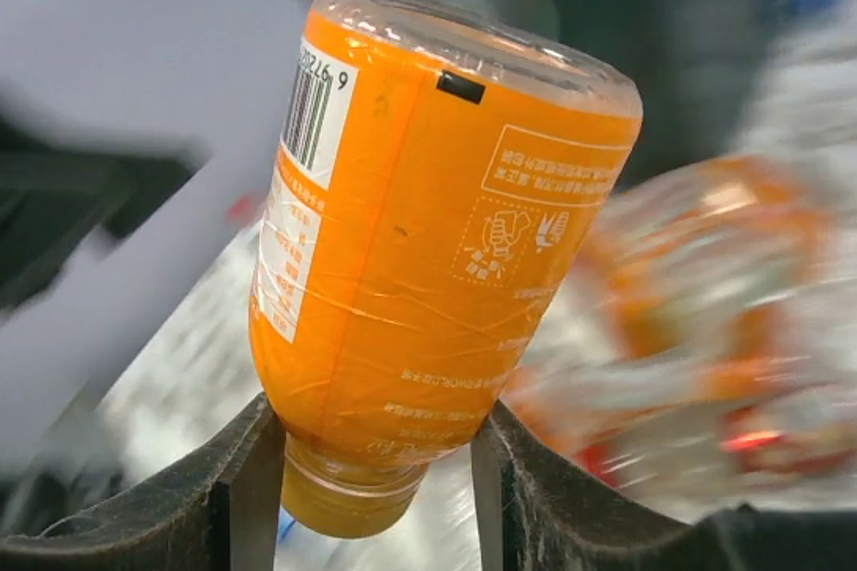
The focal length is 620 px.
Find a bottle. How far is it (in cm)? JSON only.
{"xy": [456, 147], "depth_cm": 8.7}
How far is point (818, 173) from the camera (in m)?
0.42
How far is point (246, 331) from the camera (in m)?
0.67
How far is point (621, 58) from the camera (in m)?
0.36
